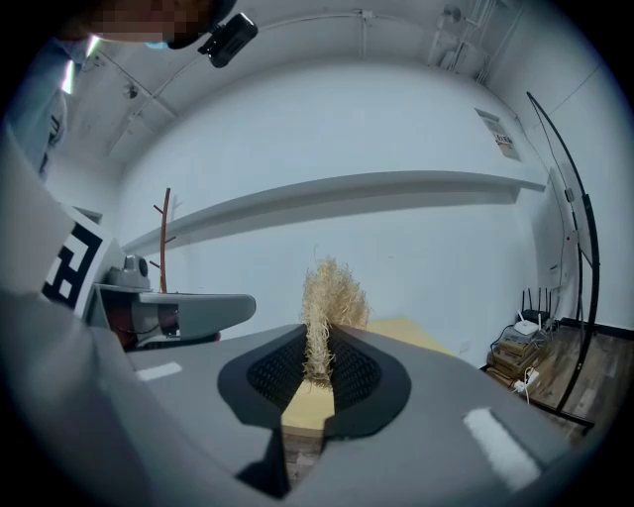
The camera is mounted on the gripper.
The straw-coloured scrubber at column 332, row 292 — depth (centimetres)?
11.0 centimetres.

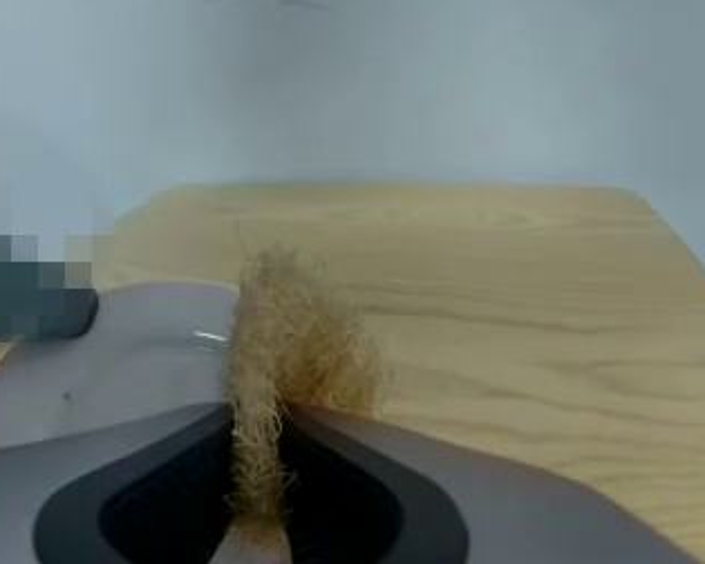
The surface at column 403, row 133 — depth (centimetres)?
33.7 centimetres.

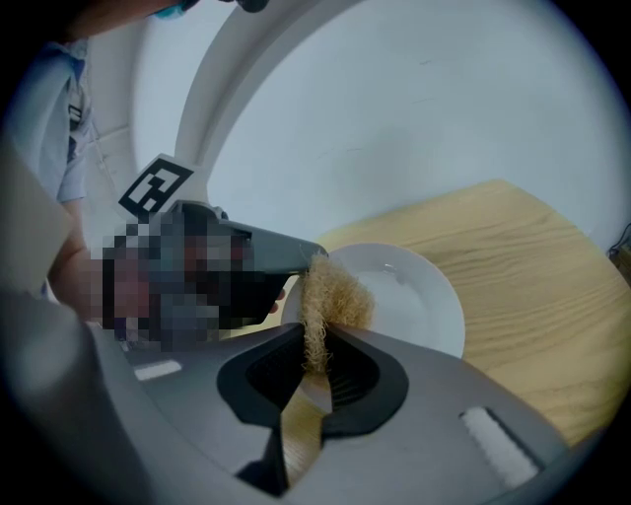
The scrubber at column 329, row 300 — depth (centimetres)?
11.0 centimetres.

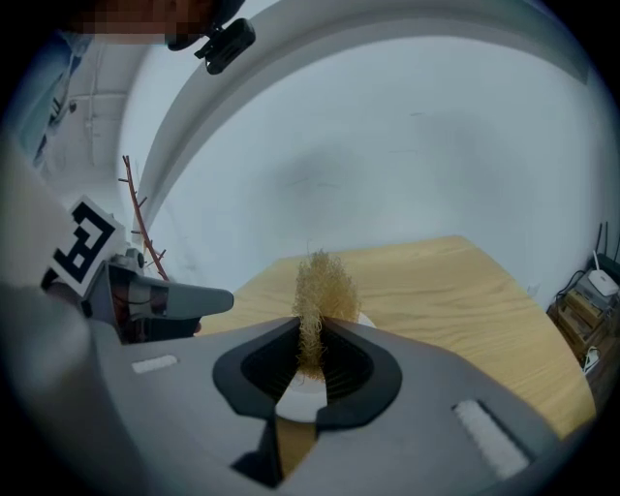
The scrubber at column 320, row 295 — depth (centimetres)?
10.5 centimetres.

